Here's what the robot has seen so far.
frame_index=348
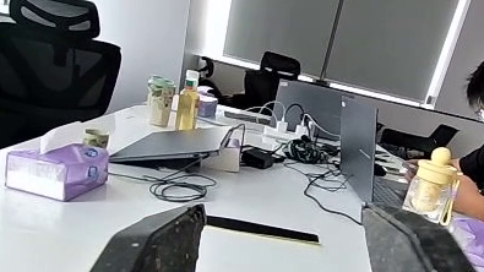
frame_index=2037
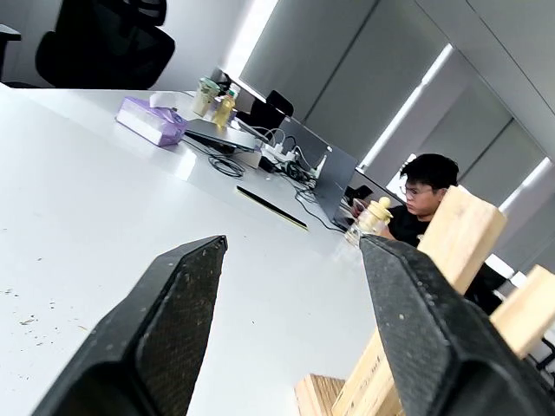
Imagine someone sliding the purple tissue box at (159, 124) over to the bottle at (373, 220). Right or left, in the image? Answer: right
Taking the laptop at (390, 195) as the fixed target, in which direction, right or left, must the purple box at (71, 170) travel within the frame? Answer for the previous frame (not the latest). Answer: right
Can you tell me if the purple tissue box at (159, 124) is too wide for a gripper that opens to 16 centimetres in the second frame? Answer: no
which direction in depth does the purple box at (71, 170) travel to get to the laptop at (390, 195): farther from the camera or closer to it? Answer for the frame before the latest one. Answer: farther
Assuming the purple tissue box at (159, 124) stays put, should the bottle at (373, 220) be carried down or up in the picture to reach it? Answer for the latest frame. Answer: up
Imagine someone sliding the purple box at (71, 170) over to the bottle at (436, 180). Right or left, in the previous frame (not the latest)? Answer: right
